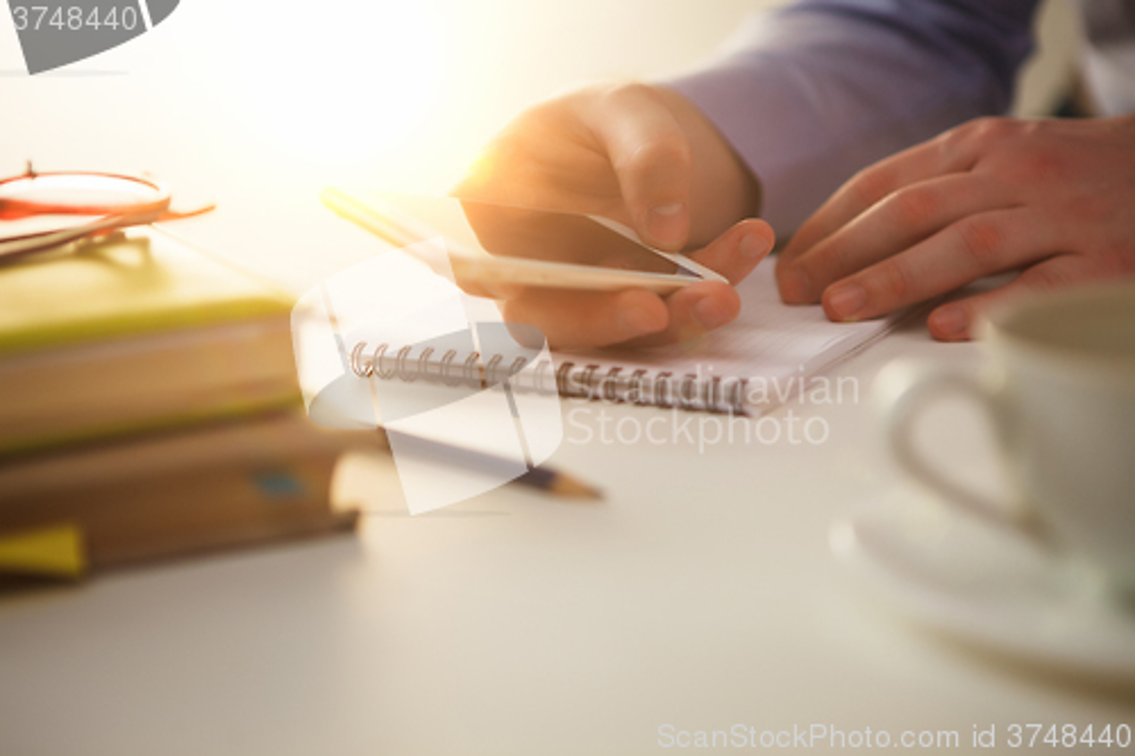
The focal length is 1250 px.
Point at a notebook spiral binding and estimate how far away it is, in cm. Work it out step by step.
Pixel: (555, 378)
Edges: (350, 359), (745, 405)
Apparent span = sqrt((745 - 350)^2 + (405 - 359)^2) = 398 px
Physical span: about 12.1 cm
Distance = focal length * physical span / apparent span = 1250 * 12.1 / 398 = 38.0 cm
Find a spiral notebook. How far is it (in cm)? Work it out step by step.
Pixel: (650, 375)
Edges: (355, 371), (895, 321)
Apparent span = sqrt((895 - 355)^2 + (371 - 321)^2) = 542 px
Physical span: about 17.1 cm
Distance = focal length * physical span / apparent span = 1250 * 17.1 / 542 = 39.4 cm
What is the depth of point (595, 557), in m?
0.300
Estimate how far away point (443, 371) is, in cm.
40.1
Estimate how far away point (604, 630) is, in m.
0.277
